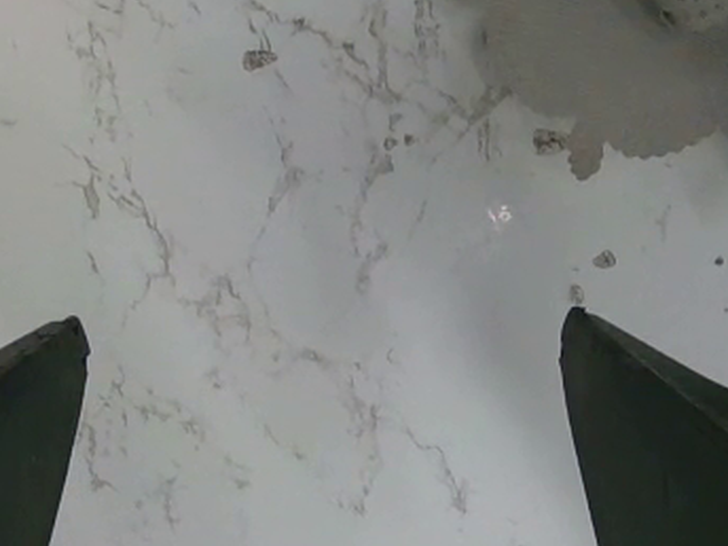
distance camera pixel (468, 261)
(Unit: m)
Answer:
About 0.230 m
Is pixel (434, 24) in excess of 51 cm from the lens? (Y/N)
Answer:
N
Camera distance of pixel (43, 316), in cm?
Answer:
About 27.6 cm
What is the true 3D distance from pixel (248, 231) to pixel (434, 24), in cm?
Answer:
About 8.1 cm
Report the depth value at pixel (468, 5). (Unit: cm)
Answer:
About 21.1 cm
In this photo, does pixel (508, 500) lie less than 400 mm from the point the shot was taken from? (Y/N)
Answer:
Y
